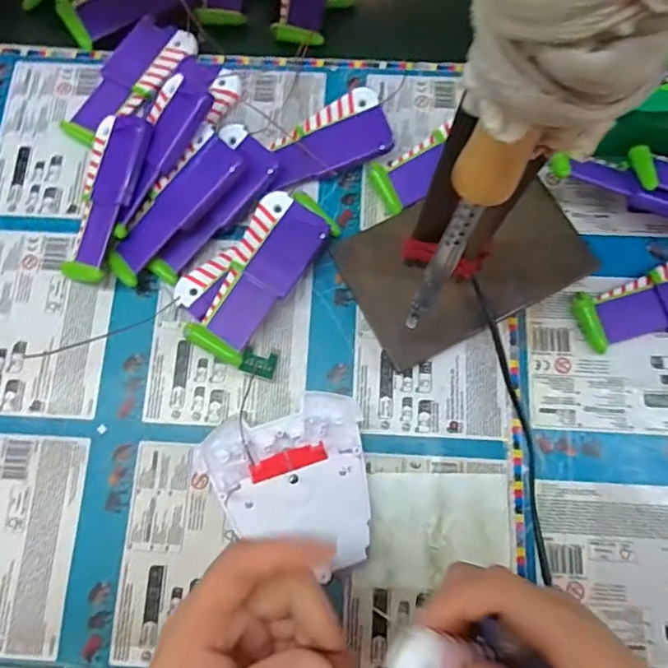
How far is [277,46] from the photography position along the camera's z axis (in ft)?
1.425

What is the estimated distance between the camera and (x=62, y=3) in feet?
1.331

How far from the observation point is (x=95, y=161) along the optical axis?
0.374 m

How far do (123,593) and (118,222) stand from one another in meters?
0.243

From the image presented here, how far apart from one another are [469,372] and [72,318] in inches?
11.10

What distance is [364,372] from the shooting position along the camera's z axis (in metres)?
0.358

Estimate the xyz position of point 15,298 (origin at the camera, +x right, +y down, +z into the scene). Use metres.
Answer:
(-0.230, -0.026, 0.373)

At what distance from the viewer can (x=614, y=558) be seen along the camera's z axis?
0.325m

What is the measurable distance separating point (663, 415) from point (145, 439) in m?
0.346

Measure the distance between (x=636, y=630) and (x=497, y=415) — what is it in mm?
150

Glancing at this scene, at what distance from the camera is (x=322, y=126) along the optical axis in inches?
15.06

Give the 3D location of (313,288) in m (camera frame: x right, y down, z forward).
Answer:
(-0.014, -0.033, 0.373)

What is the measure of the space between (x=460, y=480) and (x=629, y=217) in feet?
0.742

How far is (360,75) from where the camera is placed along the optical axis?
40.6 centimetres

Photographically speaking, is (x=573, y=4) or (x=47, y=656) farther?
(x=47, y=656)

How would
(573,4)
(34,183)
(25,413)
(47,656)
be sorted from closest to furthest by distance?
1. (573,4)
2. (47,656)
3. (25,413)
4. (34,183)

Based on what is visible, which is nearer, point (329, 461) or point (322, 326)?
point (329, 461)

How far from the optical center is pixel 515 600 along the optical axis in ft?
0.667

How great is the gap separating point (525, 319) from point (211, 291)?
0.722ft

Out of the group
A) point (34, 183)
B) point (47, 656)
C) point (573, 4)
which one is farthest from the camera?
point (34, 183)

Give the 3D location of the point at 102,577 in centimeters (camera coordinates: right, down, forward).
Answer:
(-14.7, 15.5, 32.8)

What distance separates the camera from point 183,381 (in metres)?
0.359

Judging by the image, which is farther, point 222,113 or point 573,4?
point 222,113
